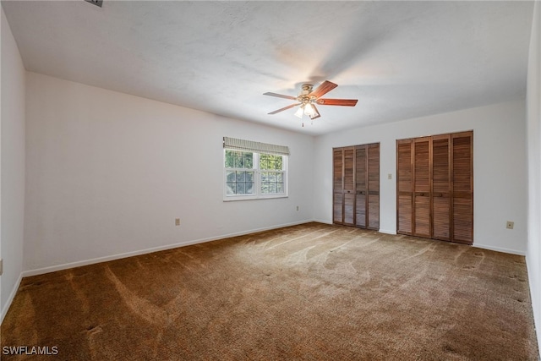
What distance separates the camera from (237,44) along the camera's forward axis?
2.13m

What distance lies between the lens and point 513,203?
358 centimetres

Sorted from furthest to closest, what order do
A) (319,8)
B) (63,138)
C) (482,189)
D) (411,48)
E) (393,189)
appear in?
(393,189)
(482,189)
(63,138)
(411,48)
(319,8)

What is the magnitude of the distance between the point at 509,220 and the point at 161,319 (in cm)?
496

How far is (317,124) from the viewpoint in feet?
16.4

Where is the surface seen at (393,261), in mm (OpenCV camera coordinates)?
(1700, 1122, 3189)

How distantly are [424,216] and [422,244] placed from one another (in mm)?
685

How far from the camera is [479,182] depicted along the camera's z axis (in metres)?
3.88

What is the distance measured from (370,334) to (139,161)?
3538 millimetres

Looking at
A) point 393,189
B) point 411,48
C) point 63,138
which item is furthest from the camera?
point 393,189

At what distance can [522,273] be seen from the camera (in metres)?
2.78

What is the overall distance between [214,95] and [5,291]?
9.65 ft

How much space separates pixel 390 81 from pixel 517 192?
9.16 ft

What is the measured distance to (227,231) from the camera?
4.50 m

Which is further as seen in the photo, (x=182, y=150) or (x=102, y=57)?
(x=182, y=150)

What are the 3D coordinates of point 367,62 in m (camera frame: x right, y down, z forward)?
(1.02, -1.24, 2.43)

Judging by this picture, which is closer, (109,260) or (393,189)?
(109,260)

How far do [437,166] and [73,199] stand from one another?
5820mm

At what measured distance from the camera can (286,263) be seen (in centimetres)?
310

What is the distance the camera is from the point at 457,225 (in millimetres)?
4090

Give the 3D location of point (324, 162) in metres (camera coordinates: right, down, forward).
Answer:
(1.42, -0.47, 6.11)

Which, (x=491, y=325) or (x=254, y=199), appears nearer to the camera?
(x=491, y=325)

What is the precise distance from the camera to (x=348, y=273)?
278cm
